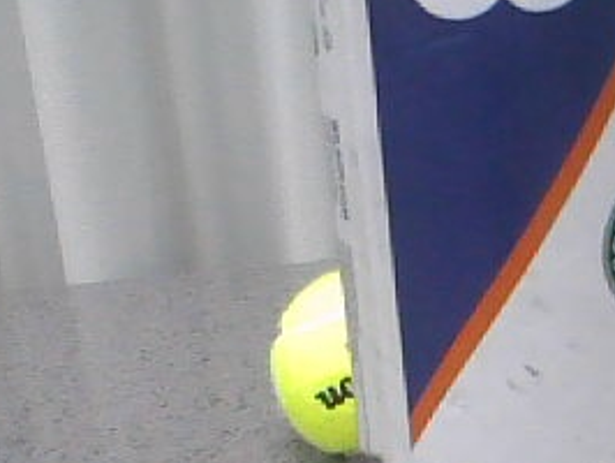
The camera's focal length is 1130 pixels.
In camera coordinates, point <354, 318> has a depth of 8.7 inches.
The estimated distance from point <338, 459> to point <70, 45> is 13.4 inches.
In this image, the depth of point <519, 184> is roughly 7.7 inches.
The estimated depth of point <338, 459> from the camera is 15.6 inches.
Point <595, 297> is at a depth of 7.9 inches.
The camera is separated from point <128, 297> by 25.3 inches.
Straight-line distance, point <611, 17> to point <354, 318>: 2.9 inches.
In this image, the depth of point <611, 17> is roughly 7.5 inches.
